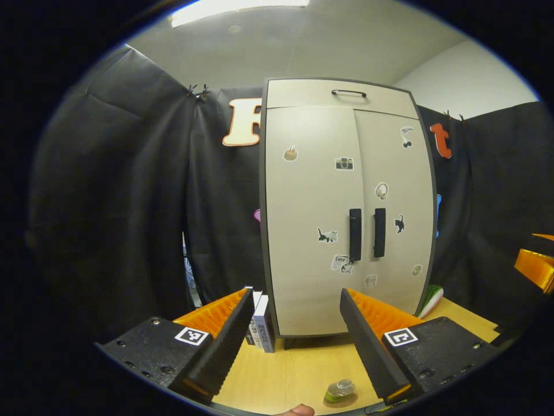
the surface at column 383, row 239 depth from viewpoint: 0.36 m
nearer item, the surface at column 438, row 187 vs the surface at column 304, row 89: the surface at column 304, row 89
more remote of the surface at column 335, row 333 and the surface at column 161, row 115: the surface at column 161, row 115
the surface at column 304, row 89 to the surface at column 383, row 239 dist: 0.53 m
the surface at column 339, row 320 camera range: 0.42 m
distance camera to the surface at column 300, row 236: 0.41 m
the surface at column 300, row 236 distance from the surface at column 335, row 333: 0.39 m
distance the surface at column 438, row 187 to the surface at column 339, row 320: 0.93 m
